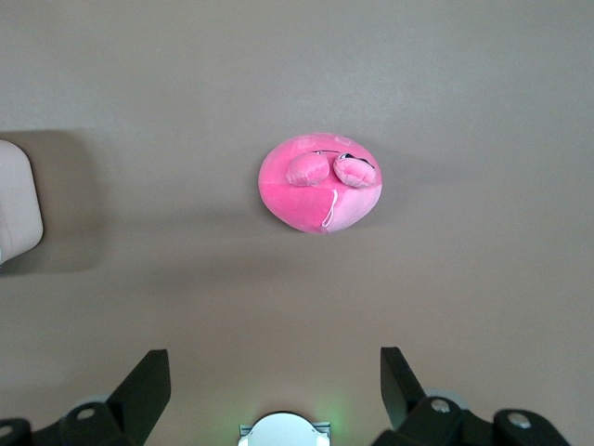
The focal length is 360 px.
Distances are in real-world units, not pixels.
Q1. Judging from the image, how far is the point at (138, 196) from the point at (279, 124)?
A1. Best guess: 28.2cm.

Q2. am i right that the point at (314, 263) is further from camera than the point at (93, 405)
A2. Yes.

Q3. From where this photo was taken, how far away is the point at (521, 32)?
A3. Roughly 57.3cm.

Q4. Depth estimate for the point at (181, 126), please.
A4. It's 61.3cm away.

